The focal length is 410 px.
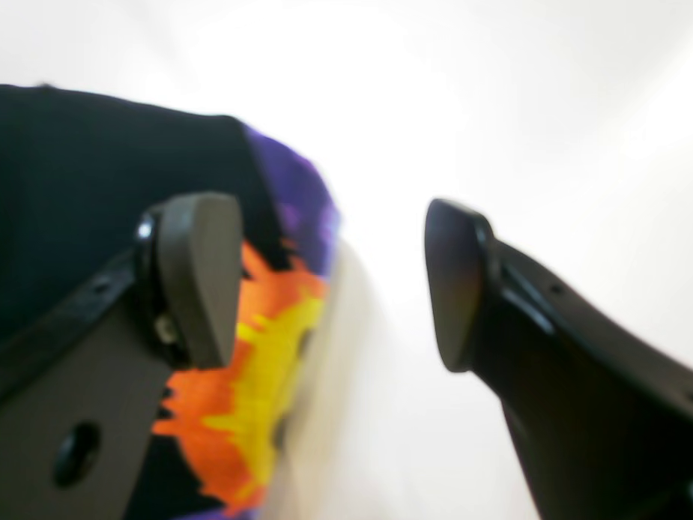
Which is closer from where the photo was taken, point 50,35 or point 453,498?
point 453,498

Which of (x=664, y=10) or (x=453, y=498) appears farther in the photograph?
(x=664, y=10)

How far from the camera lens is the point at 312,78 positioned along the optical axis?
0.292 metres

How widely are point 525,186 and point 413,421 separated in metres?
0.156

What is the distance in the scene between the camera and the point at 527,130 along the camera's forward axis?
0.269 metres

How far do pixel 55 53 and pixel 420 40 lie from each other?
272mm

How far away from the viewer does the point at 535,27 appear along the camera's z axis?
29.0cm

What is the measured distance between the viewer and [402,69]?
288 millimetres

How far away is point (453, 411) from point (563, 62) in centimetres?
24.1

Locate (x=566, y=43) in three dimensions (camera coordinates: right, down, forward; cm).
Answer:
(15.1, -14.9, 28.6)

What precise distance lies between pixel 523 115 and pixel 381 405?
20.5 cm

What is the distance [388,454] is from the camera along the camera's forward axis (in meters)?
0.220

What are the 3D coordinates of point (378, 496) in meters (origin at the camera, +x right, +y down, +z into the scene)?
(0.016, 0.122, 0.214)

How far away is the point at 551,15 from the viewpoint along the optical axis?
0.292 metres

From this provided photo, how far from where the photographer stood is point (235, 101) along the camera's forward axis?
0.941 ft

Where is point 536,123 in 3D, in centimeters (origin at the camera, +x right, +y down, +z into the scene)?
(12.3, -8.9, 27.0)

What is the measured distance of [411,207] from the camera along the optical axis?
258mm

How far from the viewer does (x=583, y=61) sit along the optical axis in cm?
28.1

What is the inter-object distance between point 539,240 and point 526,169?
1.85 inches

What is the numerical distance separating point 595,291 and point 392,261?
11.4cm
